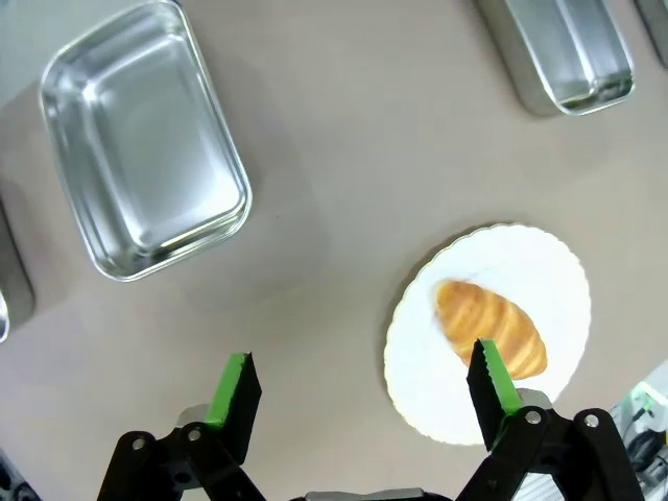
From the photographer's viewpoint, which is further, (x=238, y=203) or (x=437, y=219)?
(x=437, y=219)

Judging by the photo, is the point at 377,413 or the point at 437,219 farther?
the point at 377,413

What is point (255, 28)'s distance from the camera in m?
0.264

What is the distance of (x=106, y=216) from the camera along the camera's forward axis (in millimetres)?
258

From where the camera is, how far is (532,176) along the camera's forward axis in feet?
1.023

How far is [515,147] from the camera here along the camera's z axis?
0.305m

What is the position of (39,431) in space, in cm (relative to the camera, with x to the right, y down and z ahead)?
(-33.8, 20.1, 30.4)

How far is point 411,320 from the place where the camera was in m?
0.310

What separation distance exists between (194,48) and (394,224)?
0.670 ft

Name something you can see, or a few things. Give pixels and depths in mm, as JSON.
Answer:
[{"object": "plate", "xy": [547, 277], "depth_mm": 319}, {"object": "bread", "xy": [490, 325], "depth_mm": 292}]

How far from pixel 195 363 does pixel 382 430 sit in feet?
0.616

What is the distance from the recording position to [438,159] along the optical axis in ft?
0.986

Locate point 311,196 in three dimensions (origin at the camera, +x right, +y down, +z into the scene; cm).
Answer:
(-1.8, -4.7, 29.5)

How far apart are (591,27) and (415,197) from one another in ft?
0.870

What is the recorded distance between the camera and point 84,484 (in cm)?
32.1

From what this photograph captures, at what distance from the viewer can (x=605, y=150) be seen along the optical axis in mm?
316

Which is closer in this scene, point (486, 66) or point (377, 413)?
point (486, 66)

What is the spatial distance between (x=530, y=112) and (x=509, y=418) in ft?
0.997
